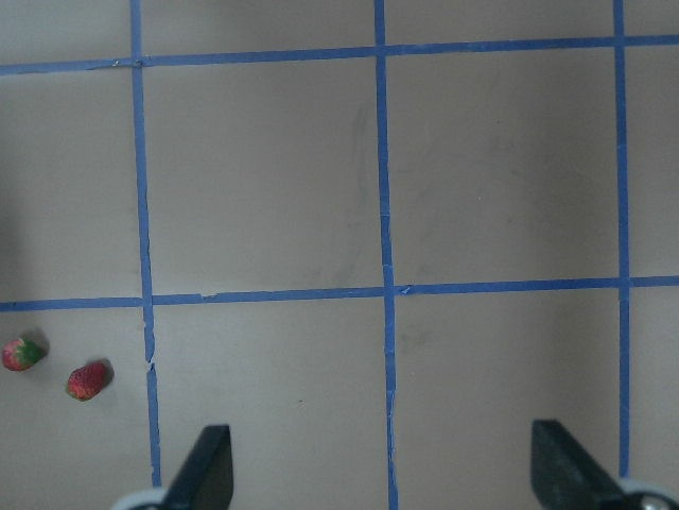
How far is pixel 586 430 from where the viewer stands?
50.1 cm

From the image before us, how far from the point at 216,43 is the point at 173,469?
1.413 ft

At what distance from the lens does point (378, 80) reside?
485 millimetres

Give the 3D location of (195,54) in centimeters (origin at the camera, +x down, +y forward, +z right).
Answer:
(-19.9, 48.4, -14.3)

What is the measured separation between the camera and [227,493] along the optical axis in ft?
0.46

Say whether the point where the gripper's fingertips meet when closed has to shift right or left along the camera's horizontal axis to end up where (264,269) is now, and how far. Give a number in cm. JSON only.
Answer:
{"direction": "left", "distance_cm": 8.9}

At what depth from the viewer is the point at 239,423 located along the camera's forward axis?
502mm

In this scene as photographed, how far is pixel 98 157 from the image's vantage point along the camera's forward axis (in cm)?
48.9

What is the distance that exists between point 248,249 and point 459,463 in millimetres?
306

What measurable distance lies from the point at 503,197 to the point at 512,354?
158mm

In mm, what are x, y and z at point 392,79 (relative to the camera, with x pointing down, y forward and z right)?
(-175, 484, 50)

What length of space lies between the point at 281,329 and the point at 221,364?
71mm

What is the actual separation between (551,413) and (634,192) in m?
0.24

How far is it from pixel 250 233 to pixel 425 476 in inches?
12.01

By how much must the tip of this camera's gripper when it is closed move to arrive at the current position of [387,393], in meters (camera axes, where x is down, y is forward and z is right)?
(0.081, 0.339, 0.035)

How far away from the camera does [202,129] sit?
0.49 metres

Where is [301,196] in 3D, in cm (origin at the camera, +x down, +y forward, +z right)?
(-6.0, 49.0, -3.9)

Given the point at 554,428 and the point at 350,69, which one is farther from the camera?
the point at 350,69

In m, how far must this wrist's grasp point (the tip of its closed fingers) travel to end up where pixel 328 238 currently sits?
0.34

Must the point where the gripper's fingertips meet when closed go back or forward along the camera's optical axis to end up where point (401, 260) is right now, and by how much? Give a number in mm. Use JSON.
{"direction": "forward", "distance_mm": 333}

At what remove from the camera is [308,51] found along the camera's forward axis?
484mm

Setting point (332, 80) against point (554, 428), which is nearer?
point (554, 428)

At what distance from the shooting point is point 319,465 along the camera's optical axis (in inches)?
19.83

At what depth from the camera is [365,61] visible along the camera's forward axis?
48.4 centimetres

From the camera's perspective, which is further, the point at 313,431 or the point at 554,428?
the point at 313,431
